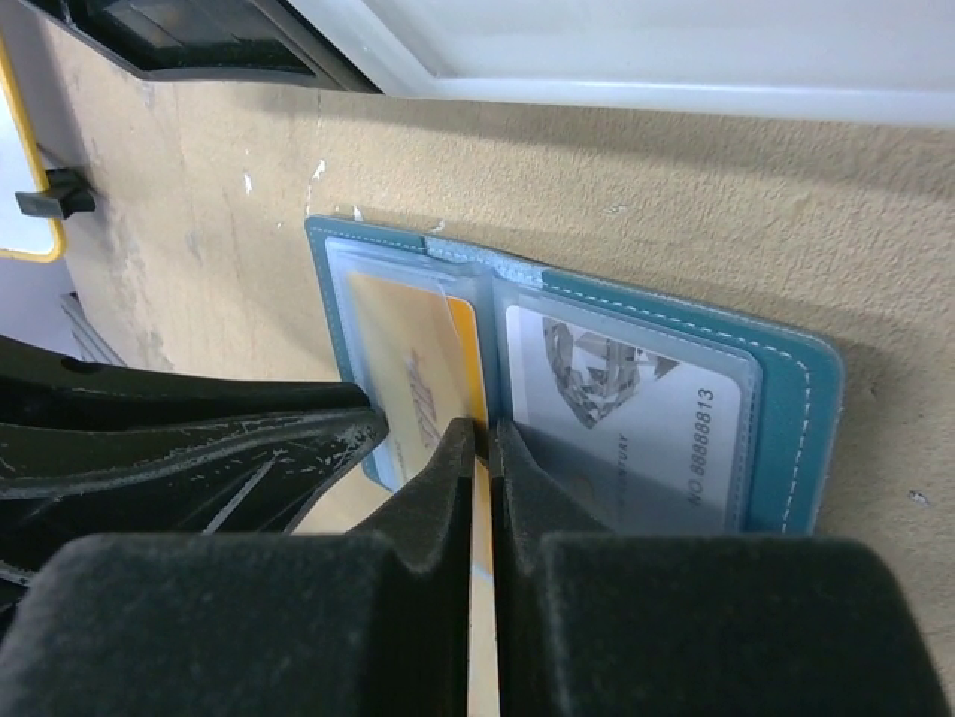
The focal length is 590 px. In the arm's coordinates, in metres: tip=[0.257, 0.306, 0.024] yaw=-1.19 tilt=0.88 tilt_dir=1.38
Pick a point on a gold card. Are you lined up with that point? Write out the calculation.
Gold card: at (426, 375)
Going straight down, the gripper lands at: (517, 410)
Error right in the image ~ -0.023 m
Error up in the image ~ 0.007 m
Image right, in the arm's axes = (cos(yaw), sin(yaw)) = (cos(-1.19), sin(-1.19)) = (0.372, -0.928)
Image up, in the arm's axes = (-sin(yaw), cos(yaw)) = (0.928, 0.372)
Move = error right * image right + error up * image up = -0.023 * (0.372, -0.928) + 0.007 * (0.928, 0.372) = (-0.002, 0.024) m
New position = tip + move = (0.257, 0.306) + (-0.002, 0.024) = (0.255, 0.330) m
Distance to move = sqrt((-0.002)**2 + 0.024**2) = 0.024 m
Lined up (within 0.02 m)? 0.024 >= 0.02, so no
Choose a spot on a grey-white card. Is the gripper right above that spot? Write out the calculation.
Grey-white card: at (627, 395)
Going straight down, the gripper lands at: (517, 410)
Error right in the image ~ 0.039 m
Error up in the image ~ 0.024 m
Image right, in the arm's axes = (cos(yaw), sin(yaw)) = (cos(-1.19), sin(-1.19)) = (0.372, -0.928)
Image up, in the arm's axes = (-sin(yaw), cos(yaw)) = (0.928, 0.372)
Move = error right * image right + error up * image up = 0.039 * (0.372, -0.928) + 0.024 * (0.928, 0.372) = (0.037, -0.027) m
New position = tip + move = (0.257, 0.306) + (0.037, -0.027) = (0.294, 0.279) m
Distance to move = sqrt(0.037**2 + (-0.027)**2) = 0.046 m
Lined up (within 0.02 m)? 0.046 >= 0.02, so no
